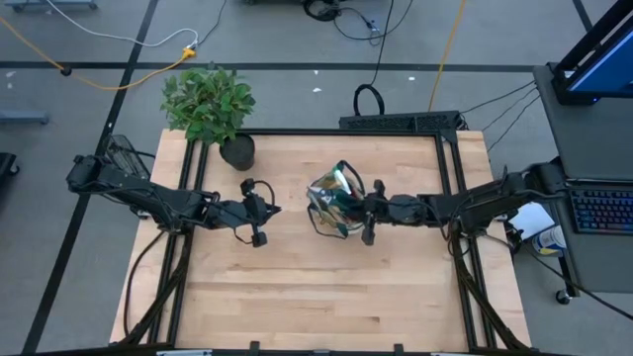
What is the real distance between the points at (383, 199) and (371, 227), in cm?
8.1
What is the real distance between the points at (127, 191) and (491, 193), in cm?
81.6
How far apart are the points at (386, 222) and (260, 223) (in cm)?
33.2
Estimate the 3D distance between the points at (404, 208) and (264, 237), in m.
0.357
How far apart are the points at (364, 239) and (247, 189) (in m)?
0.333
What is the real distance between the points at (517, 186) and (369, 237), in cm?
35.1
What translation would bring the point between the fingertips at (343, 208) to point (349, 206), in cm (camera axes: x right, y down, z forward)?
1.6, -0.7, -1.1
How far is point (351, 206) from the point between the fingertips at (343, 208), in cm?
2.6
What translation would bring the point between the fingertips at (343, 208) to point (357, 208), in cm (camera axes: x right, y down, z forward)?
3.9, -0.1, -0.8
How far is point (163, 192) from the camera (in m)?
0.728
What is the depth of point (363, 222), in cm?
84.9
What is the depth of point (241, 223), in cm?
81.3
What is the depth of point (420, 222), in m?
0.812
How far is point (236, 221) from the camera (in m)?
0.716
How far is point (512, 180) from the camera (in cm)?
68.4
